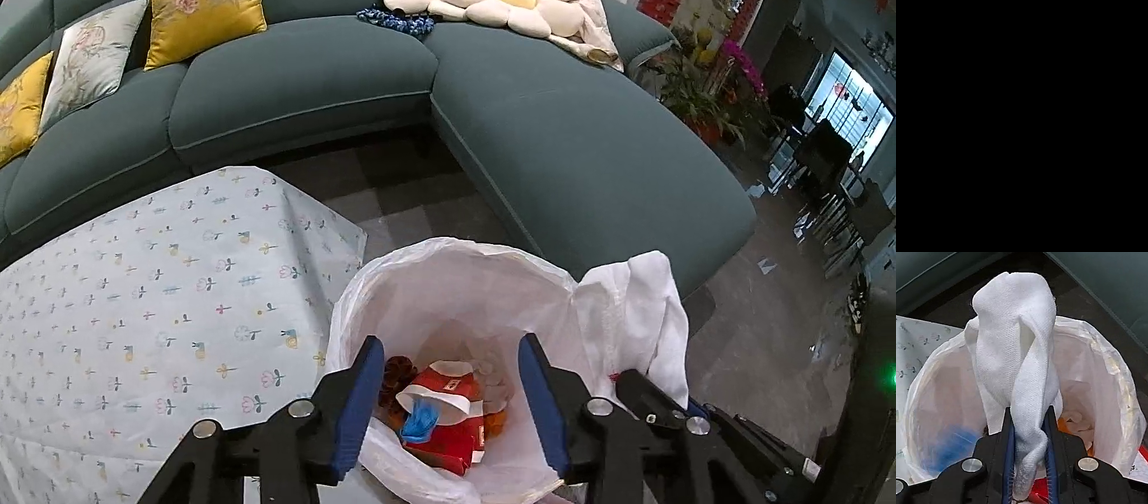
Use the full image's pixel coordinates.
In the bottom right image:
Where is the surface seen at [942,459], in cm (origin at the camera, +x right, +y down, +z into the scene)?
(-9.9, 10.3, 29.7)

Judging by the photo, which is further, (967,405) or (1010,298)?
(967,405)

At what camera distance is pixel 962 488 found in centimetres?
6.8

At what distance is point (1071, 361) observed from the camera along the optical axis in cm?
31.9

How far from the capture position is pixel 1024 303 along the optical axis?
0.107 metres

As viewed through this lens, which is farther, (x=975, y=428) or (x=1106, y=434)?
(x=975, y=428)

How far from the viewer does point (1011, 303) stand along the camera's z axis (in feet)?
0.353

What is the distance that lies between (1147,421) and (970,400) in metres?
0.495

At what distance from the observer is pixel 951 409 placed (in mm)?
339

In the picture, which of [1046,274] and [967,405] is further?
[1046,274]

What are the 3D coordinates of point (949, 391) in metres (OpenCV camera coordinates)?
(-0.096, 0.019, 0.332)

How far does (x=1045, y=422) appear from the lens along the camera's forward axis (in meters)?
0.101

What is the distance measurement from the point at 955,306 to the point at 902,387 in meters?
0.816

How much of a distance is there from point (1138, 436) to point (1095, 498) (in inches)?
6.52

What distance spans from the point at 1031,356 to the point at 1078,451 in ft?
0.135

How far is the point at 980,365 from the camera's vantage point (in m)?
0.117

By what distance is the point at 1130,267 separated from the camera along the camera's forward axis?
0.409 meters
